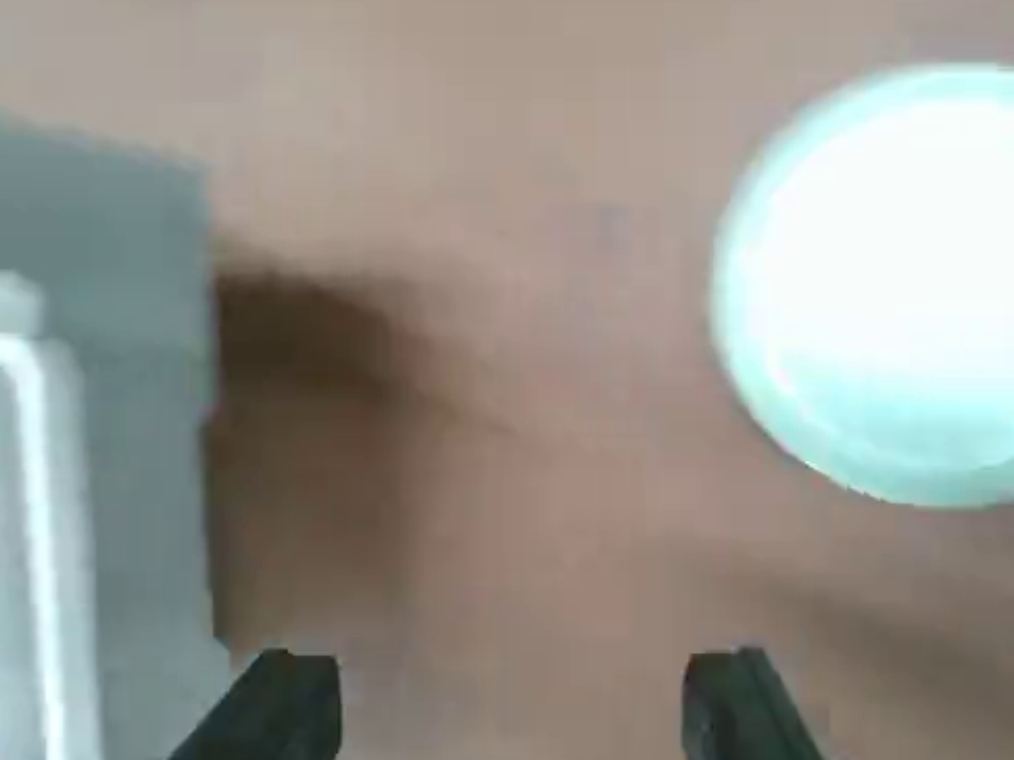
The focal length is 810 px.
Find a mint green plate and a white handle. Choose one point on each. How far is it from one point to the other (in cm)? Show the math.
Mint green plate: at (960, 268), depth ~ 35.2 cm
White handle: at (5, 381), depth ~ 25.5 cm
Offset in the image plane ~ 35.5 cm
Depth offset = 35.2 - 25.5 = 9.7 cm
Distance = sqrt(offset in the image plane**2 + depth offset**2) = sqrt(35.5**2 + 9.7**2) = 36.8 cm
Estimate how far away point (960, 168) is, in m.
0.348
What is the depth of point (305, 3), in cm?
49.9
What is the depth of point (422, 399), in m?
0.489
